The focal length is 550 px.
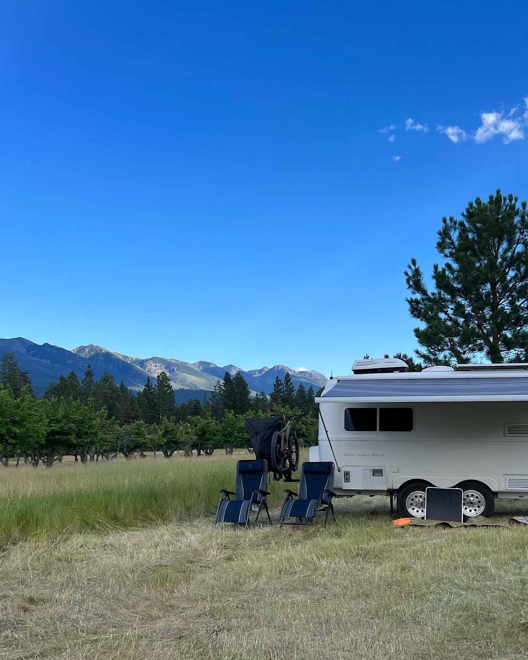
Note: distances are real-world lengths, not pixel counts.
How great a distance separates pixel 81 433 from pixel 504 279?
20.4 metres

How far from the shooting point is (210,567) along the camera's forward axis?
5.70m

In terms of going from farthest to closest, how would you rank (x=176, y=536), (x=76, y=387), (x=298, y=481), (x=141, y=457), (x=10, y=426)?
(x=76, y=387), (x=141, y=457), (x=10, y=426), (x=298, y=481), (x=176, y=536)

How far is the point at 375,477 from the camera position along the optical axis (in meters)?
8.66

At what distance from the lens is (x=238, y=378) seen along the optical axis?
7412 cm

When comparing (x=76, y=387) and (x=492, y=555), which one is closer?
(x=492, y=555)

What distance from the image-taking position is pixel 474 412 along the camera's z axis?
8.58 meters

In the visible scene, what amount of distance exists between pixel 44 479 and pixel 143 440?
25.1 metres

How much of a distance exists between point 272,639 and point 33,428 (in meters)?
19.9

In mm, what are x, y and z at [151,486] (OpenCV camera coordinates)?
(-1997, 2764, 9805)

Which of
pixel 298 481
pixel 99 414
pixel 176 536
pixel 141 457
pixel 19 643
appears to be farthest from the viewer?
pixel 141 457

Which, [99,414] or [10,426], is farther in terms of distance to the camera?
[99,414]

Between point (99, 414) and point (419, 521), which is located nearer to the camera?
point (419, 521)

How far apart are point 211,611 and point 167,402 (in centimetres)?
7045

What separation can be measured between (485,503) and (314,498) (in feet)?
8.41

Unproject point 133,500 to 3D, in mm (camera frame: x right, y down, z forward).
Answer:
(-2071, 2691, 8758)

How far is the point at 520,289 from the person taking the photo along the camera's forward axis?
16.0 metres

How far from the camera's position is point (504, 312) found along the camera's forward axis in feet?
51.2

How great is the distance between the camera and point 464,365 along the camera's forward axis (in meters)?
9.27

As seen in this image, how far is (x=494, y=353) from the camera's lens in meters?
15.6

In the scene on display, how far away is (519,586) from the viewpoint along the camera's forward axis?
4.48m

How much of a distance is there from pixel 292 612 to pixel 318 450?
5.21 metres

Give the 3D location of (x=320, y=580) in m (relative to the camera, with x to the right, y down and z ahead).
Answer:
(0.51, 2.28, 5.04)
